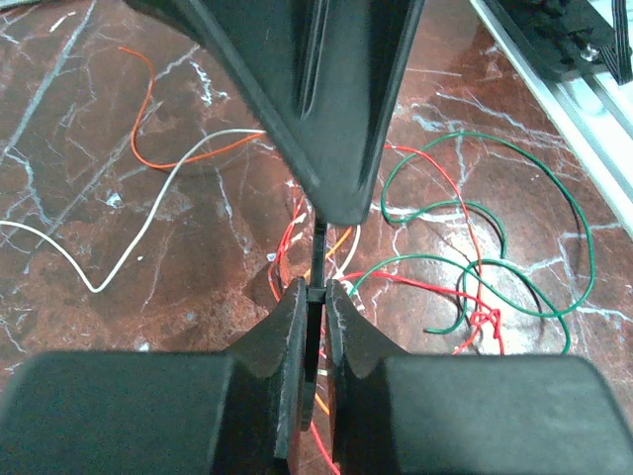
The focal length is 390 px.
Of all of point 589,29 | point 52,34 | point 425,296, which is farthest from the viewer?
point 52,34

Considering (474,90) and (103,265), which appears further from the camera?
(474,90)

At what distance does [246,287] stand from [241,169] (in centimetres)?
8.6

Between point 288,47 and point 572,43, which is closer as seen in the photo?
point 288,47

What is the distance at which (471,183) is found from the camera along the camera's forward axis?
253 mm

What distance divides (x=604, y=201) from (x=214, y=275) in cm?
24.9

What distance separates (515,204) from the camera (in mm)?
245

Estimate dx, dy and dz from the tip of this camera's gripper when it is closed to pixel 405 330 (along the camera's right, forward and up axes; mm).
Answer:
(54, 64, -32)

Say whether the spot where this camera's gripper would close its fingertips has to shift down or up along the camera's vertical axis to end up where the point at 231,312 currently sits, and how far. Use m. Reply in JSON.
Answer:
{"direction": "down", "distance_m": 0.024}

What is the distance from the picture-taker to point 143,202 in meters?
0.259

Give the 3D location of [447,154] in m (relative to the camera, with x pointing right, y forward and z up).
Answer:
(0.089, 0.264, 0.057)

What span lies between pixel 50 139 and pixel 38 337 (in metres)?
0.154

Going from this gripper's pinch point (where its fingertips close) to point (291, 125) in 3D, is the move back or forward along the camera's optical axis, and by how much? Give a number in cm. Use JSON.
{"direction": "back", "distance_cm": 4.8}

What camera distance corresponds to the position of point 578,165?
25.5cm

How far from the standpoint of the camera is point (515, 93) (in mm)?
286

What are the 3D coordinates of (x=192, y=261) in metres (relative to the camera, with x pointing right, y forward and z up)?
(-0.077, 0.238, -0.014)

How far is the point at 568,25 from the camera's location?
290 millimetres

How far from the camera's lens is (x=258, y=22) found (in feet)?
0.309

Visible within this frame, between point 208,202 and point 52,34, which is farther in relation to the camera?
point 52,34

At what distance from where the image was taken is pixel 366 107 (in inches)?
4.05

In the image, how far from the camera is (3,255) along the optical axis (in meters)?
0.246

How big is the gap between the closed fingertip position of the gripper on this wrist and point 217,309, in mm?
94

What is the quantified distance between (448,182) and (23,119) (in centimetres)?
32.4

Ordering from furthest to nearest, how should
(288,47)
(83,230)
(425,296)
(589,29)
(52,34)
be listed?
(52,34) → (589,29) → (83,230) → (425,296) → (288,47)

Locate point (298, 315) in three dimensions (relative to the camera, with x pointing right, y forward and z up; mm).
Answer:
(-5, 108, -21)

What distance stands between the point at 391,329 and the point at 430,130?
0.705ft

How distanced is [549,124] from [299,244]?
198mm
